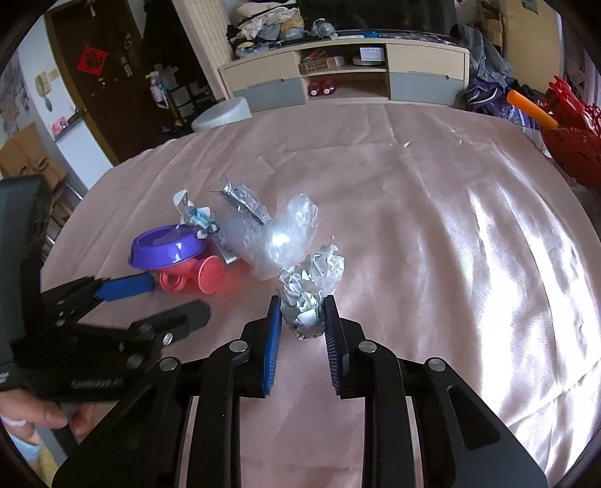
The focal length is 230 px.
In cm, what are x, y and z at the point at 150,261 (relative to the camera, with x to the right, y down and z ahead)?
(-11.2, 1.1, 14.8)

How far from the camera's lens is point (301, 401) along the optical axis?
0.11m

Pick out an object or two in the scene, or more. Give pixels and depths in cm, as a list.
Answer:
- pink bedcover (431, 225): 15.6 cm
- crumpled foil wad (311, 289): 11.5 cm

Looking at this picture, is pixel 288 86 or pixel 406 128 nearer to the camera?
pixel 406 128

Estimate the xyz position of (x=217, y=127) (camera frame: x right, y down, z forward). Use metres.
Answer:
(-0.162, -0.236, 0.390)

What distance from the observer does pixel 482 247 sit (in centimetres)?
13.3

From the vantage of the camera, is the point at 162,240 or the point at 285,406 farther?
the point at 162,240

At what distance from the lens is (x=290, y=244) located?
13.2 cm

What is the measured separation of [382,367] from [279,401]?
0.256 feet

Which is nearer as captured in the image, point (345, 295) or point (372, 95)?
point (345, 295)

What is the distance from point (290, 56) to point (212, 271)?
4.437ft

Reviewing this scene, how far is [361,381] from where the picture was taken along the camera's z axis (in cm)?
6.3

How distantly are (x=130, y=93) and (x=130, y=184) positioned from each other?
2.11m

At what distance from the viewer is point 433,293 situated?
12.6 centimetres

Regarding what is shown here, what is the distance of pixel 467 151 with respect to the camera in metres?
0.20

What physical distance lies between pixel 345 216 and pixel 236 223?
0.09m

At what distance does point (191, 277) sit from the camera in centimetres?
16.1

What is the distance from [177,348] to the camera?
0.14m
